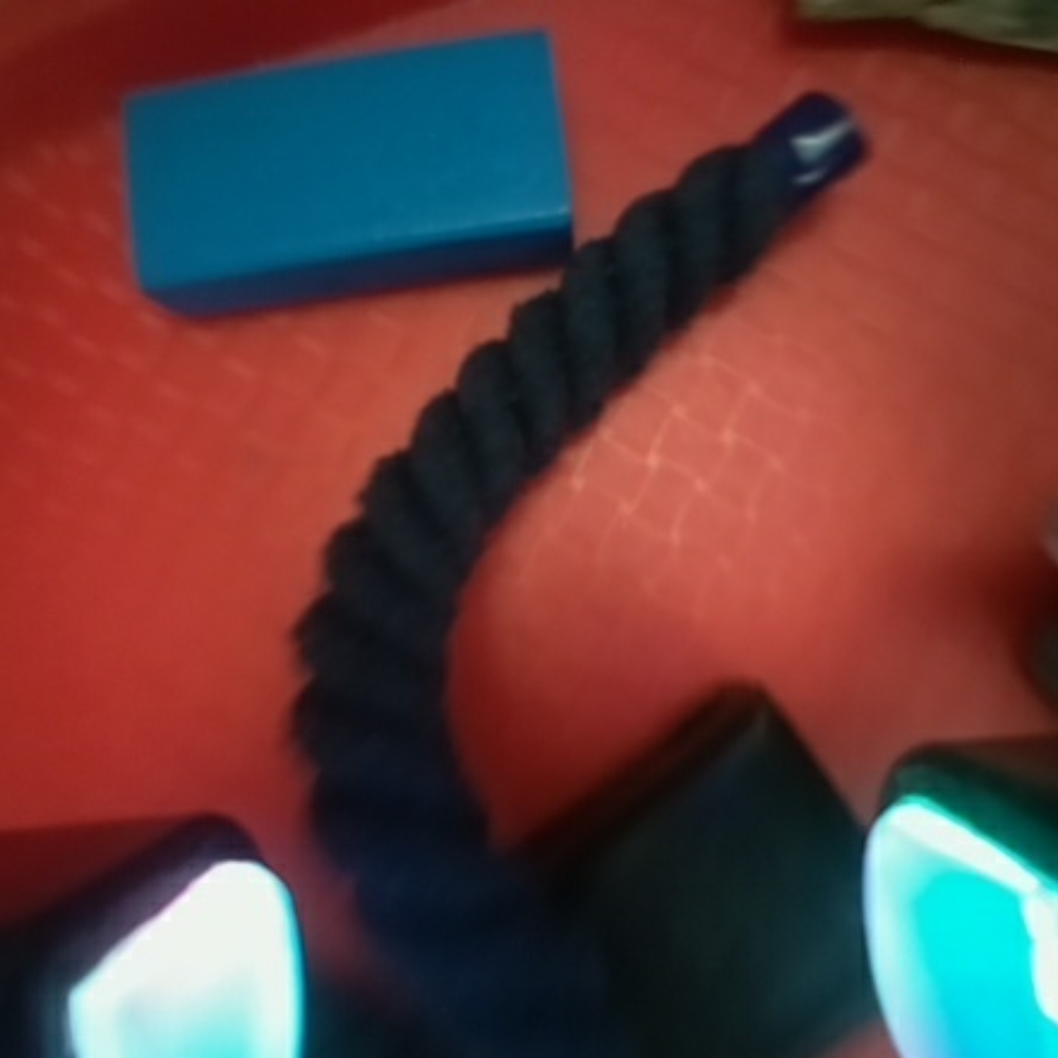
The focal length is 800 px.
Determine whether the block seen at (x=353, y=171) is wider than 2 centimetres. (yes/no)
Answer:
Yes.
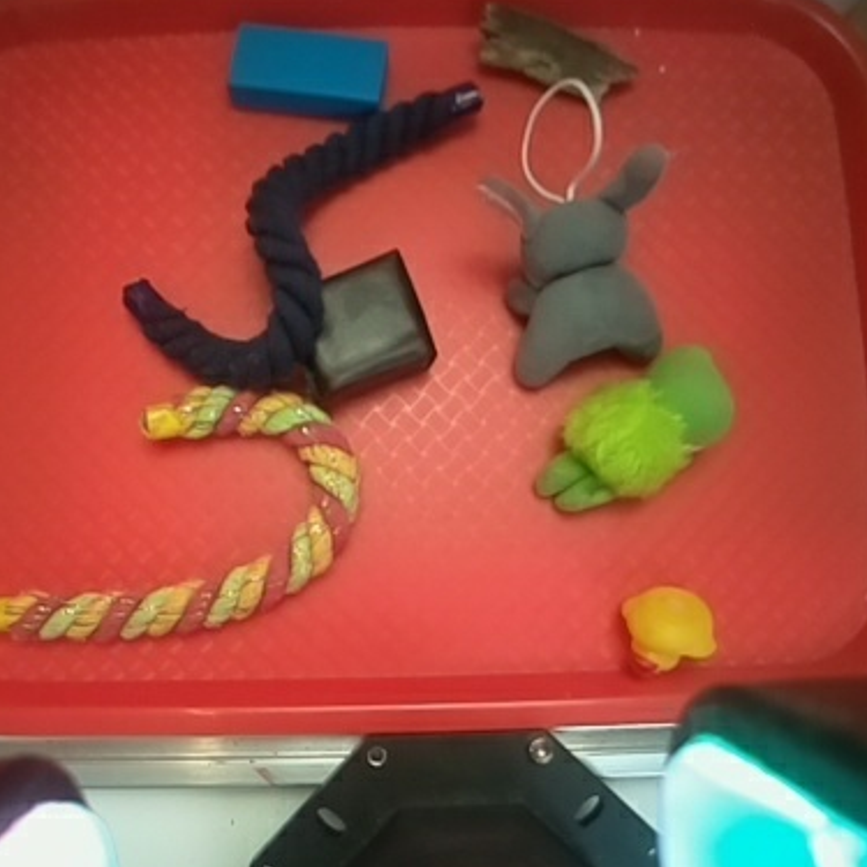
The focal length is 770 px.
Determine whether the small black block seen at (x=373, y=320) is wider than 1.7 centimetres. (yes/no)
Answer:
Yes.
